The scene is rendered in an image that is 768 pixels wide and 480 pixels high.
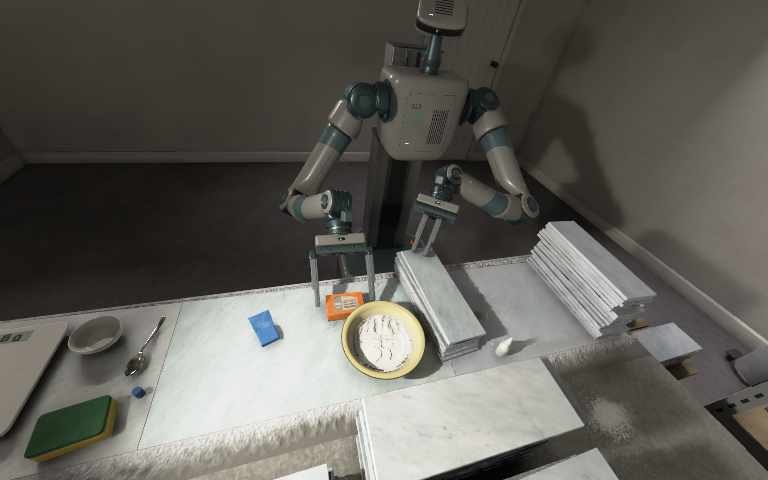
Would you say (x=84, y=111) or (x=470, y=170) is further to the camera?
(x=470, y=170)

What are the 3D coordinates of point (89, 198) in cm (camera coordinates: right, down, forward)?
(-216.1, -30.5, 204.4)

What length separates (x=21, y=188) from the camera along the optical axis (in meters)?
2.029

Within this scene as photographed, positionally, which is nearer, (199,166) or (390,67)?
(390,67)

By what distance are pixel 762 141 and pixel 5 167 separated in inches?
202.41

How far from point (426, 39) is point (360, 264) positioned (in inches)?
84.37

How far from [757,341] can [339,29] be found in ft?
11.877

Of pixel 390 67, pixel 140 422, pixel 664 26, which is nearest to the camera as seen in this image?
pixel 140 422

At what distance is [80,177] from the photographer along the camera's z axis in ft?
7.255

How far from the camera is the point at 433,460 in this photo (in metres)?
0.345

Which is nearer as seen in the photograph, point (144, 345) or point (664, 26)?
point (144, 345)

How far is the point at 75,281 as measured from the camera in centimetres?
153.5

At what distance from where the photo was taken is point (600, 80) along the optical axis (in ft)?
8.312

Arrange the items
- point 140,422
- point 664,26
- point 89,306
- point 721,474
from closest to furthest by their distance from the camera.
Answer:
point 140,422
point 721,474
point 89,306
point 664,26

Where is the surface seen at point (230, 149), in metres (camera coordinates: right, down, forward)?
(-1.441, -0.850, 2.615)

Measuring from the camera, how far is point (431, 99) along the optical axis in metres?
0.954

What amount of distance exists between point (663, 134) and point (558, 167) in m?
0.911

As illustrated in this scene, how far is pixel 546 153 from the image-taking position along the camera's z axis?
313.9 cm

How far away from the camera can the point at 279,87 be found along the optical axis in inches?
94.03

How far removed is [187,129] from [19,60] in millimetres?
960

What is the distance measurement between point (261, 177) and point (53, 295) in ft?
4.984

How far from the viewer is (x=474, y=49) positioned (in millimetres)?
2609

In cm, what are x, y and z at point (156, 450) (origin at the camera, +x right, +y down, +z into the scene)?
(-39.0, 36.0, 47.7)
